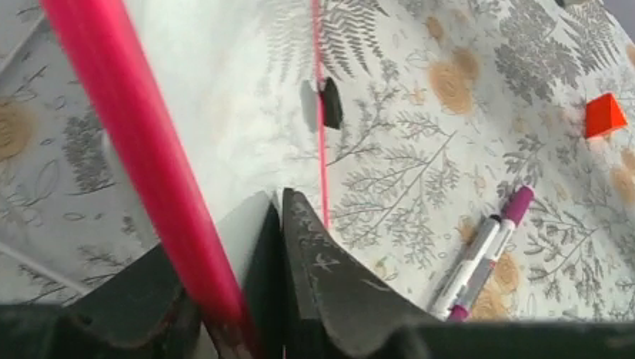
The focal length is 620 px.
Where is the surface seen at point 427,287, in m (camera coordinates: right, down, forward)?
(0.066, 0.065, 0.388)

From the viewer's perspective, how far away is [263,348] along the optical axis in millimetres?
107

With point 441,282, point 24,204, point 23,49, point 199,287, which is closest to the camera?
point 199,287

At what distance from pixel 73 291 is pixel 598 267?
0.41m

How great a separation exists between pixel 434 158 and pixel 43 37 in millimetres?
269

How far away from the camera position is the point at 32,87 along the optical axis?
276mm

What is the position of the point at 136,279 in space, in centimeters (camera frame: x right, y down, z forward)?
(-2.7, 1.5, 9.1)

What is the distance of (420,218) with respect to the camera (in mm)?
407

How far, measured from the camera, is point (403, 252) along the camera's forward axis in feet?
1.26

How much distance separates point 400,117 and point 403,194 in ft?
0.20

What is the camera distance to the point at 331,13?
429mm

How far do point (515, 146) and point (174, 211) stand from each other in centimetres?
46.2

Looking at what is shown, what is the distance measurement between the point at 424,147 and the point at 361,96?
0.195 ft

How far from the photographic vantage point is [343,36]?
1.404 ft

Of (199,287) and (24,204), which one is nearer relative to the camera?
(199,287)

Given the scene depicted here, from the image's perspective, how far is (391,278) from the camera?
0.37 meters

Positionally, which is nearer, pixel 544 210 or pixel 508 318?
pixel 508 318

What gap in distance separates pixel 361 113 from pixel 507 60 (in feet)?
0.68

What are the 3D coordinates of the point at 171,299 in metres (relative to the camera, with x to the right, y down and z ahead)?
(-0.020, 0.016, 0.083)

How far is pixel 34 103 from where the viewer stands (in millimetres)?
274

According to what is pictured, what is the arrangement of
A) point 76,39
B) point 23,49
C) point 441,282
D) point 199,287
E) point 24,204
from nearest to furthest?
point 76,39, point 199,287, point 24,204, point 23,49, point 441,282

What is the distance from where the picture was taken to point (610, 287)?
51.1 cm

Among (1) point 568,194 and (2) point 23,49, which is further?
(1) point 568,194
